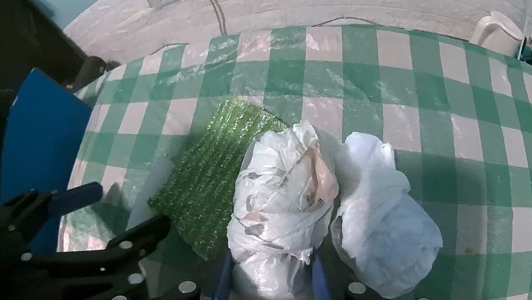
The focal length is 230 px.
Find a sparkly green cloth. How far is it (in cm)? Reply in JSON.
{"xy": [210, 182], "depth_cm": 15.3}
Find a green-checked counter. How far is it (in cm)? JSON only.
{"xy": [452, 99], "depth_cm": 13.6}
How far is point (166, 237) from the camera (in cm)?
15.9
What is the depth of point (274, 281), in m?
0.09
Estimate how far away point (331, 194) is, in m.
0.10
